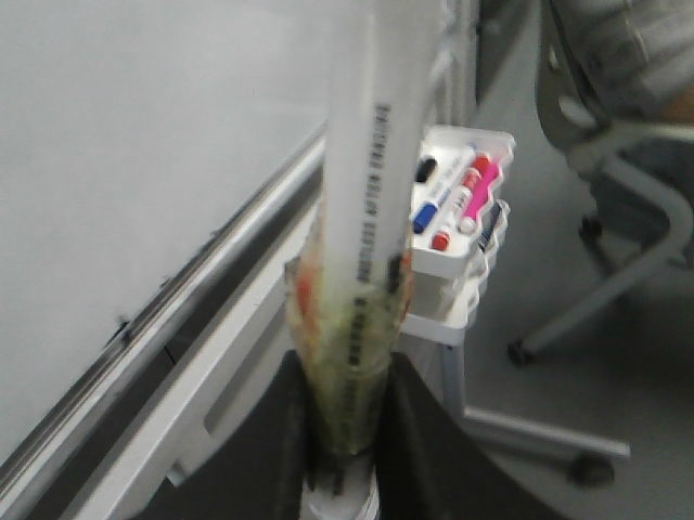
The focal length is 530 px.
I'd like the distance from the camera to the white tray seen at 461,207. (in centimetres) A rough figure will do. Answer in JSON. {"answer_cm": 47}
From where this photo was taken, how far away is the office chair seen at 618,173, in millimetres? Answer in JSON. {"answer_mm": 799}
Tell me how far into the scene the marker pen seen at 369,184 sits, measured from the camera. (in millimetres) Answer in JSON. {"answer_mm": 73}
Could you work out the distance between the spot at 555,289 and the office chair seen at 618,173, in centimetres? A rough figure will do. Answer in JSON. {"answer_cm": 55}
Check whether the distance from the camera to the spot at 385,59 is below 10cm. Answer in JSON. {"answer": true}
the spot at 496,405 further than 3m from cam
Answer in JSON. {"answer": false}
